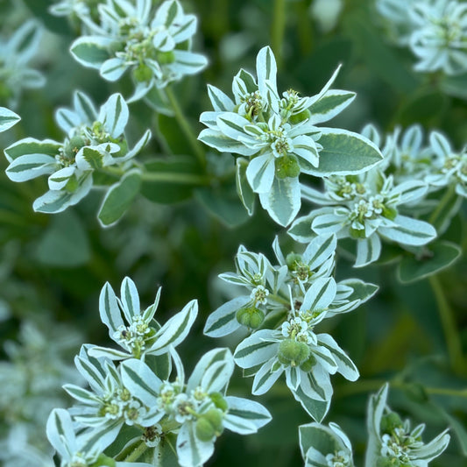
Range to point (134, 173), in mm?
~273 millimetres.
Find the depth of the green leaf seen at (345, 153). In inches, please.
~9.9 inches.
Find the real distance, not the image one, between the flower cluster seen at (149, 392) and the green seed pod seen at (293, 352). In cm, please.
~3.1 centimetres.
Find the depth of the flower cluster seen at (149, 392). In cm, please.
~24.0 centimetres.
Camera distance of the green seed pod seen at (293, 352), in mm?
~241 millimetres.
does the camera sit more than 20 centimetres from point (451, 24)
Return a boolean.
True
